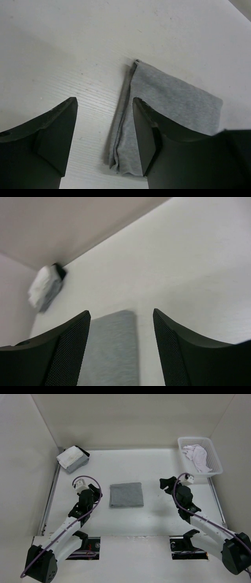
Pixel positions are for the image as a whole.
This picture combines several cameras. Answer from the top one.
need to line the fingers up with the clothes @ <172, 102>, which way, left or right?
right
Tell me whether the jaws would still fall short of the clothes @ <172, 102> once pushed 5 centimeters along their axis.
yes
